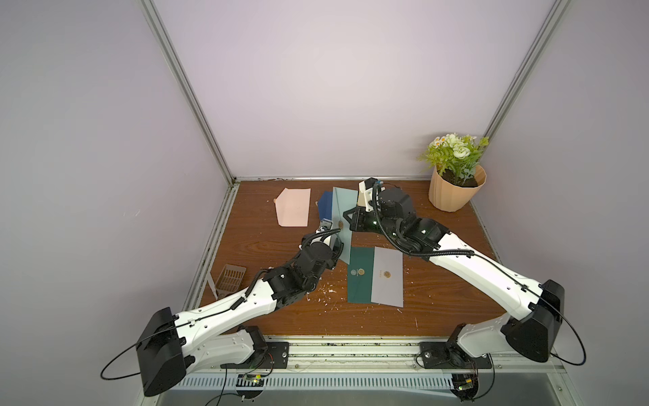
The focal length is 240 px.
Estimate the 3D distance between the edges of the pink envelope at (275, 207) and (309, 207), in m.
0.154
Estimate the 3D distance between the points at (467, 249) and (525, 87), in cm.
75.8
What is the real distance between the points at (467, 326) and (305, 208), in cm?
73.4
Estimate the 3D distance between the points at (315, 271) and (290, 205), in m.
0.600
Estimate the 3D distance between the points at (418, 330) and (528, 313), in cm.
46.1
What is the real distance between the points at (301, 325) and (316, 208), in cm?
46.7
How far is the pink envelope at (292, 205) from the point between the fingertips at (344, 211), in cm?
45.8
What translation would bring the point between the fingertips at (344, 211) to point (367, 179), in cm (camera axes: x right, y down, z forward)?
5.9, -9.1, -6.4
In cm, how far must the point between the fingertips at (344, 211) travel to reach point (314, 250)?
19.8
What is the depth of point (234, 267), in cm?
92.7
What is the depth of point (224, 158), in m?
1.173
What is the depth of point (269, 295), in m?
0.517
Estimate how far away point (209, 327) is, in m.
0.441
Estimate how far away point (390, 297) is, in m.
0.860
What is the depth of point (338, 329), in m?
0.802
